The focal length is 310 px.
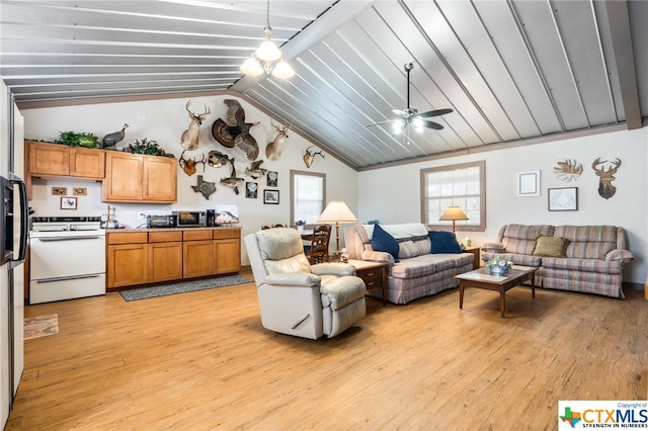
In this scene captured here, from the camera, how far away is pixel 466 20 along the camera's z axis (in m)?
3.67

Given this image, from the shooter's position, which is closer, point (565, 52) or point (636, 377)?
point (636, 377)

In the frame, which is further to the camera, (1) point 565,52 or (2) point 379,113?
(2) point 379,113

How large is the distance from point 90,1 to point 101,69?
1531mm

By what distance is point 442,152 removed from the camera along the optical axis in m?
7.00

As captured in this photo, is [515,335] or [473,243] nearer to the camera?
[515,335]

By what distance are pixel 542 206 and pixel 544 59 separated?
2.78 m

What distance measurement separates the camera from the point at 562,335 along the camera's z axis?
304cm

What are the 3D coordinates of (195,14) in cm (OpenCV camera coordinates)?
(-138, -216, 339)

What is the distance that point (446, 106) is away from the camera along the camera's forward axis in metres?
5.35

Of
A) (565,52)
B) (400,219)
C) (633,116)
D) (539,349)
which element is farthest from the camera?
(400,219)

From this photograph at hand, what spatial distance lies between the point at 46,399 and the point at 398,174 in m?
7.30

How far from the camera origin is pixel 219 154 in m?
6.26

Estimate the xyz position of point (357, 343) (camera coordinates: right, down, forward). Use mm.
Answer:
(311, 1175, 2889)

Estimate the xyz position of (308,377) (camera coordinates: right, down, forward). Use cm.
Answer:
(-11, 118, 228)

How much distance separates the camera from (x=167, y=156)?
5.49 metres

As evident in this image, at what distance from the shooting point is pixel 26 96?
4406mm

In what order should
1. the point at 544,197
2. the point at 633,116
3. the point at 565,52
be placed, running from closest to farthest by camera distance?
the point at 565,52, the point at 633,116, the point at 544,197

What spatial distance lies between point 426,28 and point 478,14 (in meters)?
0.58

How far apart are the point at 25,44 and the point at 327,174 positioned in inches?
234

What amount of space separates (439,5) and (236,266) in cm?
510

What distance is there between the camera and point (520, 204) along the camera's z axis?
5.98m

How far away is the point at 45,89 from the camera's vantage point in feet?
14.3
